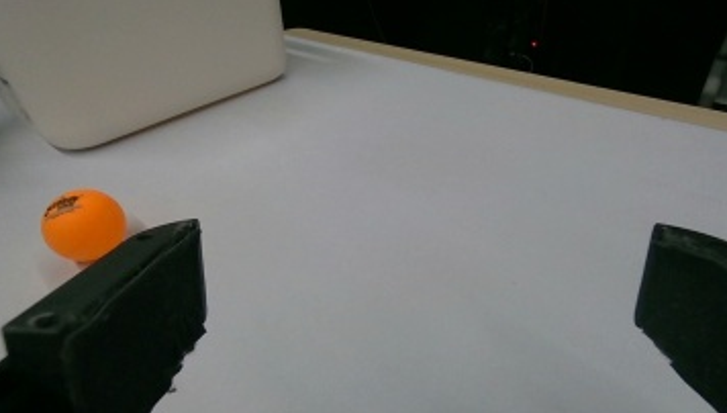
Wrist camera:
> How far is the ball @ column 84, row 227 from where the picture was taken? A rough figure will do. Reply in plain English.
24 cm, roughly.
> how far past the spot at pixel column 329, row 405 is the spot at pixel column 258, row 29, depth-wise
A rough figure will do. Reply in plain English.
About 26 cm.
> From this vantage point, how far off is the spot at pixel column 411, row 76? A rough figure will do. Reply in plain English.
Depth: 46 cm.
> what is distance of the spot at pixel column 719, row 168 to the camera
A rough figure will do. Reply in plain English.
Estimated at 28 cm.
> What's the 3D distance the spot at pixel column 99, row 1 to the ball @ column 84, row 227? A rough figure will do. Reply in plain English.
That's roughly 19 cm.
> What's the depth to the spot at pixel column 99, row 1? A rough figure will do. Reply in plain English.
33 cm or so.
